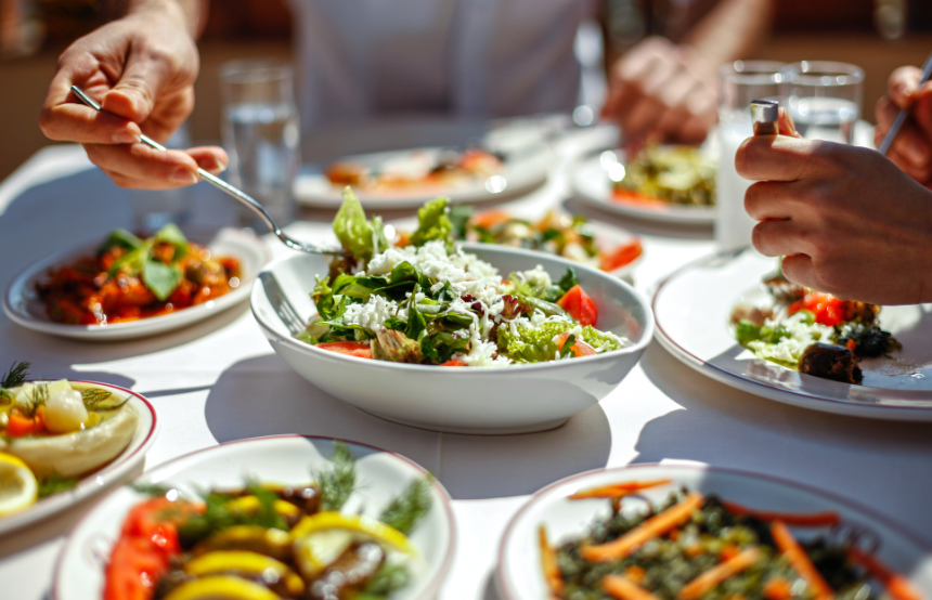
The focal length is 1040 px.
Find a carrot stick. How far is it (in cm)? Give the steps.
Position in the image: (785, 516)
Edge pixels: (722, 505), (837, 522)
Apparent size = sqrt((837 - 722)^2 + (522 - 505)^2) = 116 px
Physical size: about 5.2 cm
Distance = focal length * physical size / apparent size = 1040 * 5.2 / 116 = 46.6 cm
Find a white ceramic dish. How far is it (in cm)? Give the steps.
Position in the image: (469, 383)
Edge pixels: (268, 338), (632, 364)
Apparent size = sqrt((632 - 268)^2 + (364 - 338)^2) = 365 px
Physical size: about 19.0 cm
Distance = focal length * physical size / apparent size = 1040 * 19.0 / 365 = 54.1 cm
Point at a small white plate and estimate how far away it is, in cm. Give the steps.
Position in the image: (603, 198)
Edge pixels: (572, 172), (710, 224)
Apparent size = sqrt((710 - 572)^2 + (224 - 172)^2) = 147 px
Physical size: about 12.8 cm
Distance = focal length * physical size / apparent size = 1040 * 12.8 / 147 = 90.6 cm
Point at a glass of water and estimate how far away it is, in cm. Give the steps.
Position in the image: (730, 139)
Edge pixels: (724, 249), (748, 61)
Apparent size = sqrt((748 - 724)^2 + (249 - 61)^2) = 190 px
Physical size: about 14.2 cm
Distance = focal length * physical size / apparent size = 1040 * 14.2 / 190 = 77.7 cm
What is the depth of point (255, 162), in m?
0.881
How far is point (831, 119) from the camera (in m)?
0.743
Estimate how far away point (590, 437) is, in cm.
56.6
